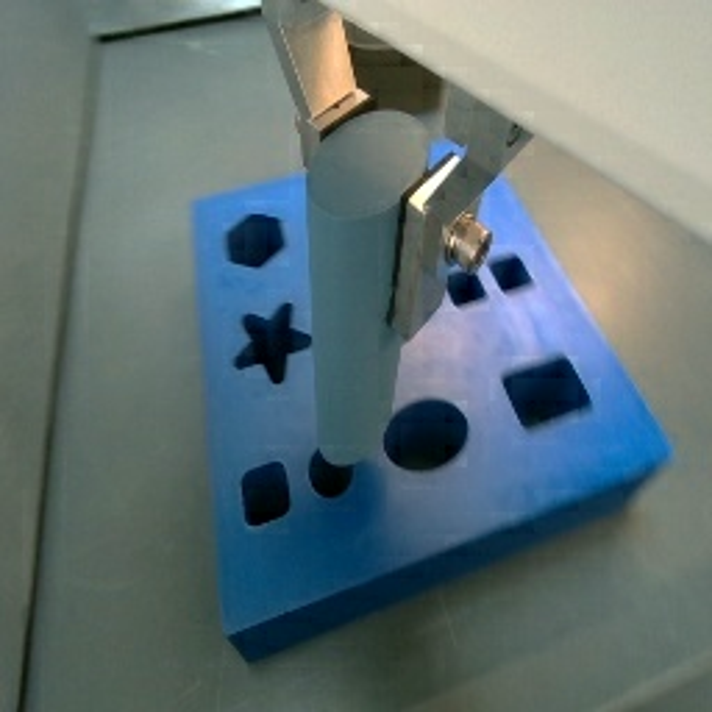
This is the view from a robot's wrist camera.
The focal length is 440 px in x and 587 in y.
* **the spot at pixel 221,324 z-depth:** 262 mm
* **camera-to-spot at pixel 87,115 distance:** 466 mm
* **range to the spot at pixel 465,112:** 102 mm
* **the spot at pixel 304,457 camera range:** 221 mm
* **the spot at pixel 248,543 distance from lens:** 201 mm
* **distance camera to the spot at pixel 232,652:** 225 mm
